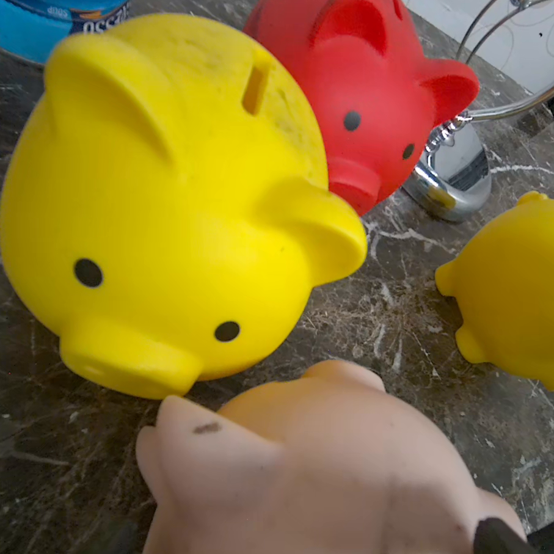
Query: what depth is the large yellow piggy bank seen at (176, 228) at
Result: 10.2 cm
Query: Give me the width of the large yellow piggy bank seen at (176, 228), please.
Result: 9.9 cm
